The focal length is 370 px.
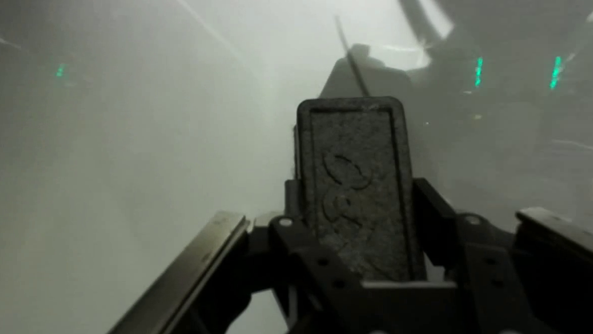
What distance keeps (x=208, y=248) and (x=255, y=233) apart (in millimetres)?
21

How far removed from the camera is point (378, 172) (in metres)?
0.164

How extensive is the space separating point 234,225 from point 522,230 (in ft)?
0.304

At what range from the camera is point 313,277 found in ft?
0.290

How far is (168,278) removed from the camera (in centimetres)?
9.4

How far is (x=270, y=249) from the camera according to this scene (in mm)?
117

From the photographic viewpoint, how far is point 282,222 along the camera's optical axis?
12.3 centimetres

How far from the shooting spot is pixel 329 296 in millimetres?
82

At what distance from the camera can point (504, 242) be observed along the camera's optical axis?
0.401ft

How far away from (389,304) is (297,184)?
72mm

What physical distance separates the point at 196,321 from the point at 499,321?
0.213 ft

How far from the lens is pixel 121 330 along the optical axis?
0.079m

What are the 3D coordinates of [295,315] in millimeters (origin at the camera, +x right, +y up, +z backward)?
(0, -42, -105)

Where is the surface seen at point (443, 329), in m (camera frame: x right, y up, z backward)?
(0.033, -0.036, -0.082)

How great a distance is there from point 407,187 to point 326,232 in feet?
0.132

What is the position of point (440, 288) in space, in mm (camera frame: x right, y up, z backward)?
(37, -31, -96)

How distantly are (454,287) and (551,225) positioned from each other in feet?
0.155

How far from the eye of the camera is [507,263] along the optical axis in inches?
3.79
